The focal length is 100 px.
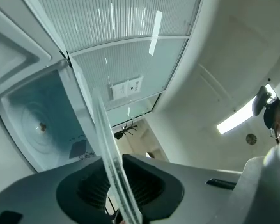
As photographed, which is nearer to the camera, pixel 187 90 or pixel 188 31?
pixel 188 31

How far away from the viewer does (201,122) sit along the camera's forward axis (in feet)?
8.50

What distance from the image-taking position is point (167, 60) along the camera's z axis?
4.244 ft

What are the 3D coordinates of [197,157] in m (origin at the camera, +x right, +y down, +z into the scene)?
(1.546, 1.187, 2.376)

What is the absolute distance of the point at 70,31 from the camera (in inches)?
16.97

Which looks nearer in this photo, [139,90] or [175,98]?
[139,90]

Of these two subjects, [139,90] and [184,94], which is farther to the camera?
[184,94]

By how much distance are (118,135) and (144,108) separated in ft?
2.87

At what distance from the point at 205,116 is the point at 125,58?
8.289ft

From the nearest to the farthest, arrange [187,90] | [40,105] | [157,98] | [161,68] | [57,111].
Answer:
[40,105] → [57,111] → [161,68] → [157,98] → [187,90]

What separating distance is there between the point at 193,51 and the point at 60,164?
2.01 meters

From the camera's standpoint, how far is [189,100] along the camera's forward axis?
2.75m

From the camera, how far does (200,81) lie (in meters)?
2.21

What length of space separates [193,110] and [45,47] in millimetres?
3122

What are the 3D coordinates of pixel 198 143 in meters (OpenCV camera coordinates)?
(1.652, 0.871, 2.575)

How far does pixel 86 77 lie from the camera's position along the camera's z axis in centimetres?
83.1

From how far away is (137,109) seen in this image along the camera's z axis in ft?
7.06

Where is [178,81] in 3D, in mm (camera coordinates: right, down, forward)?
(797, -609, 1950)

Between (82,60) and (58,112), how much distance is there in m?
0.57

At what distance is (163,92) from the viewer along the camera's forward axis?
6.561ft

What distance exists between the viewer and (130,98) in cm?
157.7

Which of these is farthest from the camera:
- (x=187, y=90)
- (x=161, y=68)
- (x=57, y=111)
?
(x=187, y=90)

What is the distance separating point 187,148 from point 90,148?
107.03 inches
